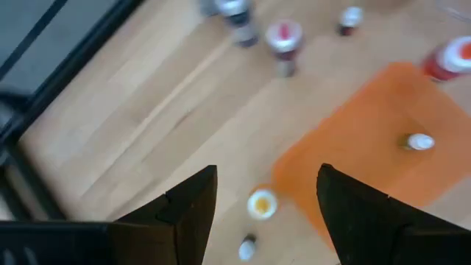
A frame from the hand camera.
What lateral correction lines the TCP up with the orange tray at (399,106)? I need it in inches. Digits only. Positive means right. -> 7.7
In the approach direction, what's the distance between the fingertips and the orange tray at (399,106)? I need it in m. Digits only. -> 0.198
